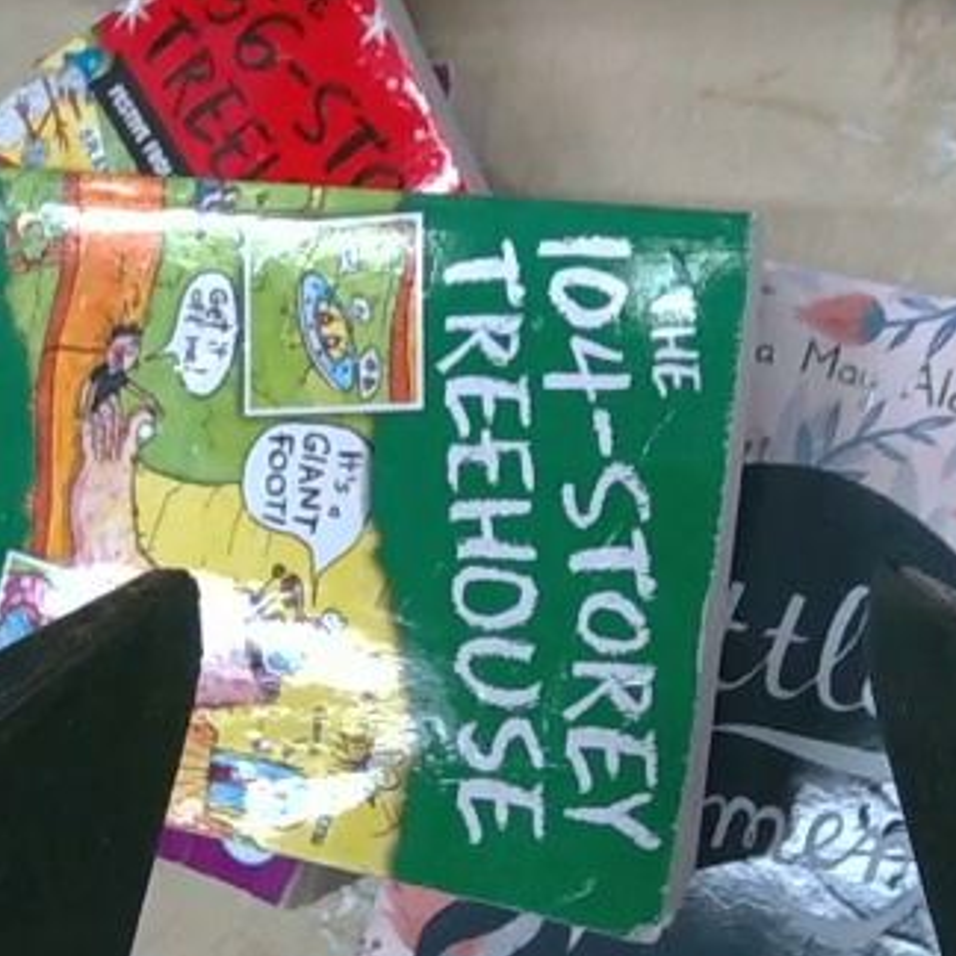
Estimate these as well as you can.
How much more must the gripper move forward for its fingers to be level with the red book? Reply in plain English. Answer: I'd say 155 millimetres.
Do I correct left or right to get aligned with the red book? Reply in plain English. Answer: Left, judging by the image.
